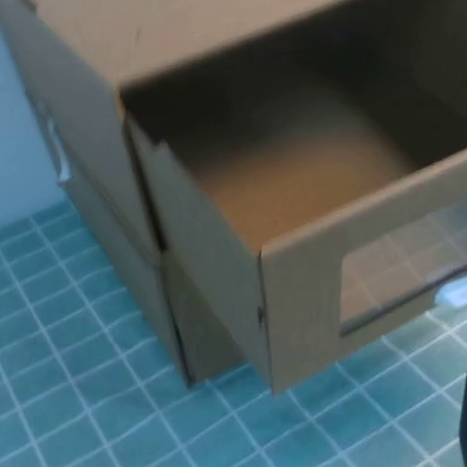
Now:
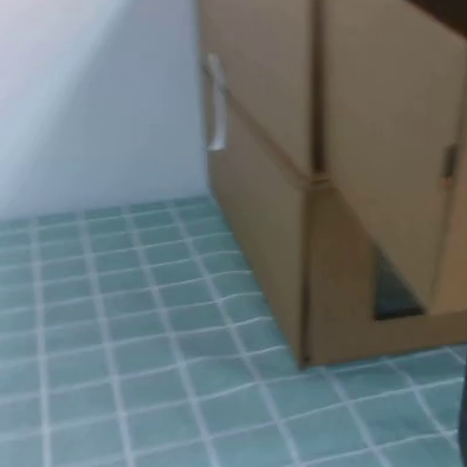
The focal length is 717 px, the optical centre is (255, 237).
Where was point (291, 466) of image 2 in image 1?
out of view
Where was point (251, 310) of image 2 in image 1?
[135, 333]
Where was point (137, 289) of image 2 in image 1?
[29, 335]
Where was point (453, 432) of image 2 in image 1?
[317, 415]
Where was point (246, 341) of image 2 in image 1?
[138, 369]
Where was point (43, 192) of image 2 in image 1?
out of view
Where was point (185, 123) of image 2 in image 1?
[24, 146]
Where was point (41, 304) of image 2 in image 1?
out of view
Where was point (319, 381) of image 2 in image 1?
[207, 396]
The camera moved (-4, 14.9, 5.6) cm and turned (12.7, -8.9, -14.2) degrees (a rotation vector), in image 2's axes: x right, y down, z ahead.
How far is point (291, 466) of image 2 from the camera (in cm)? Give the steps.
In image 1: out of view, so can't triangulate
Depth ≈ 40.4 cm
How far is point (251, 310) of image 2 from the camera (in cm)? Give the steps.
In image 1: (135, 333)
Lens distortion: small
With the camera's turn undone = (135, 333) rotated by (-12.7, 8.9, 14.2) degrees = (203, 478)
Disparity in y = 478 - 310 = 168 px
Pixels from centre = 478 - 237 = 241 px
Depth = (focal length · move down - pixels from centre · move ahead) / disparity = (717 · 14.9 - 241 · 5.6) / 168 = (10683.3 - 1349.6) / 168 = 9333.7 / 168 = 55.6 cm
